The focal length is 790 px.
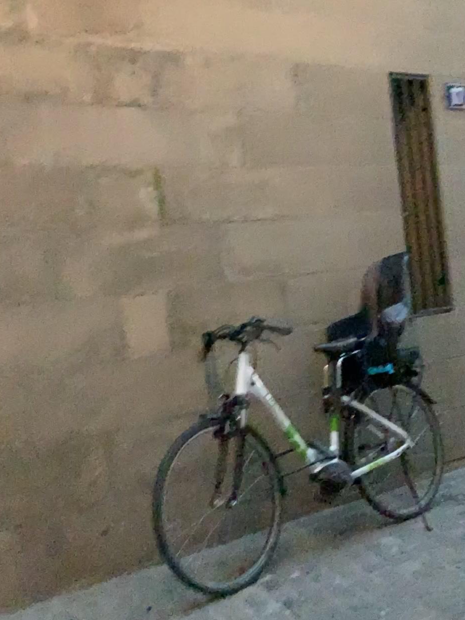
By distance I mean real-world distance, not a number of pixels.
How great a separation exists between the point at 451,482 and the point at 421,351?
0.79 m

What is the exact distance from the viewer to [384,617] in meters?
2.93

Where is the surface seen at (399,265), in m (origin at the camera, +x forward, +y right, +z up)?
(4.44, 0.94, 0.25)

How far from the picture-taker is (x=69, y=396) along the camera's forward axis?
133 inches

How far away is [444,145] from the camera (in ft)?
15.9

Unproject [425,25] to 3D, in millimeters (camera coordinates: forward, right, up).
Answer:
(4797, 1183, 1746)

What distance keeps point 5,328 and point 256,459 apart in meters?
1.42

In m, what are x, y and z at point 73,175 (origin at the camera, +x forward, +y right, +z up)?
(3.44, -0.69, 0.59)

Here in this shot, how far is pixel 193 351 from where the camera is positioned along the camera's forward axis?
3761mm

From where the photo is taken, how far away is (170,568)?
3382mm

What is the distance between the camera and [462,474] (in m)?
4.56

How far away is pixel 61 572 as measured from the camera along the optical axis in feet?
10.9

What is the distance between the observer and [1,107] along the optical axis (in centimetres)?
326

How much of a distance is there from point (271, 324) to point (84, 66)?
151cm

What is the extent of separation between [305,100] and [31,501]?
247 cm

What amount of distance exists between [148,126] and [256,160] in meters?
0.63

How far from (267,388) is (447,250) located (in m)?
1.63

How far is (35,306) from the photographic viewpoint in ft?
10.9
